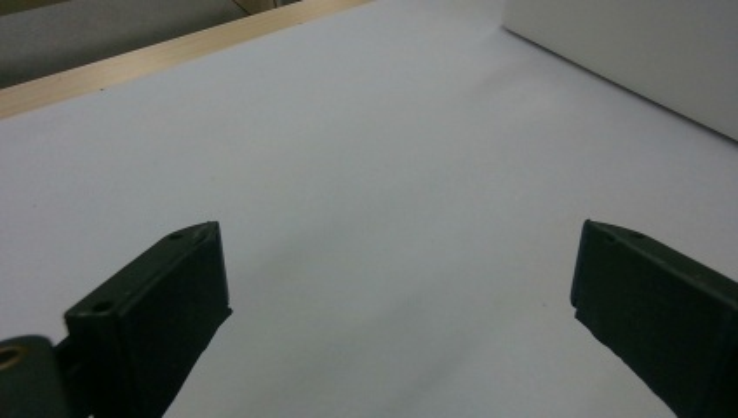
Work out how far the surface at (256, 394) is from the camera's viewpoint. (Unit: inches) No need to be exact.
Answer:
7 inches.
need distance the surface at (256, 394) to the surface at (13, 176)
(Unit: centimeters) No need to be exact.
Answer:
24 centimeters.
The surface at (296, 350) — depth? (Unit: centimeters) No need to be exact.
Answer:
19 centimeters.
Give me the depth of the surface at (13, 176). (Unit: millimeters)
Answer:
262 millimeters.
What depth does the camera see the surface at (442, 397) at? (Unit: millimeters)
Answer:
176 millimeters.
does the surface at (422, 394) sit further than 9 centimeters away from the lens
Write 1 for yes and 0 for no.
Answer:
1
